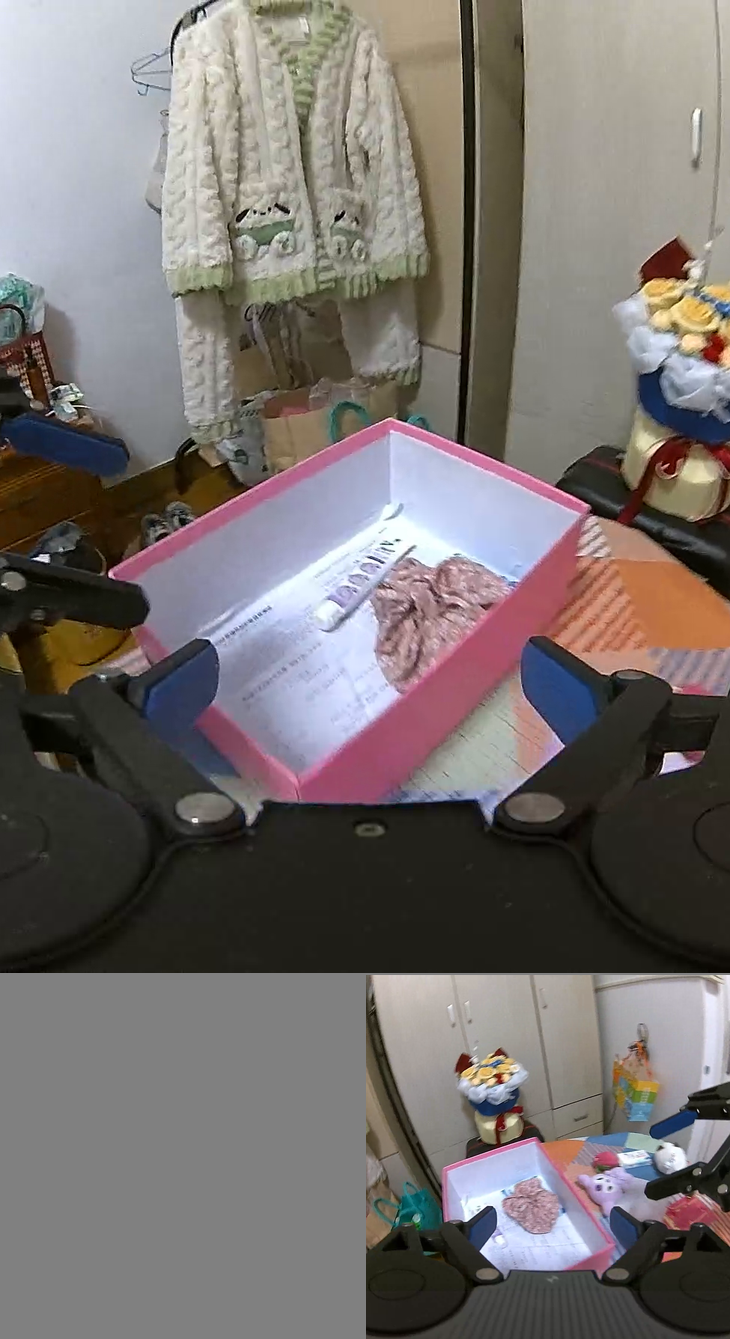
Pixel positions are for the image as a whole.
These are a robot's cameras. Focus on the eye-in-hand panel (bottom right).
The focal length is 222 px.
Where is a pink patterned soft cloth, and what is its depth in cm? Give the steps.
Position in the image: (531, 1208)
Edge pixels: (513, 1188), (555, 1223)
Size in pixels = sqrt((555 - 513)**2 + (1223 - 1188)**2) = 55 px
Physical size ~ 10.2 cm
Depth = focal length * physical size / size in pixels = 222 * 10.2 / 55 = 41.2 cm
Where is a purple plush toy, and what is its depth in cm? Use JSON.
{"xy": [605, 1186], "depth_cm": 43.0}
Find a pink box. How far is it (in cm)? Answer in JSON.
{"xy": [580, 1200], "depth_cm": 32.1}
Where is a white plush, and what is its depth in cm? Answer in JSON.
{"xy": [669, 1155], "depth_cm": 44.9}
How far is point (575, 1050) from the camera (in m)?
1.076
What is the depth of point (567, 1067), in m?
1.107
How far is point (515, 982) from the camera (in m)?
0.756
